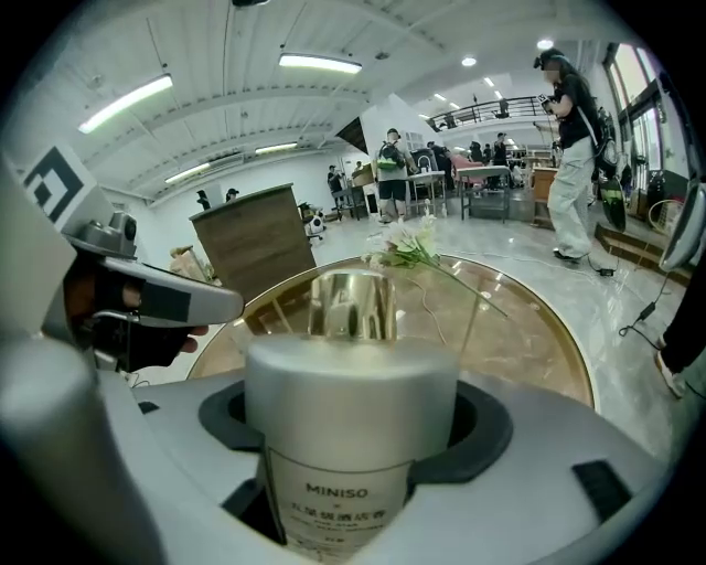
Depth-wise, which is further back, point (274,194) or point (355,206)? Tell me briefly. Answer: The more distant is point (355,206).
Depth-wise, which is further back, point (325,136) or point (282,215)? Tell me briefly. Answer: The more distant is point (325,136).
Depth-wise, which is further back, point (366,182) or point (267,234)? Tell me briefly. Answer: The more distant is point (366,182).
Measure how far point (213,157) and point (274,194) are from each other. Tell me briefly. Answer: It comes to 5.05 m.
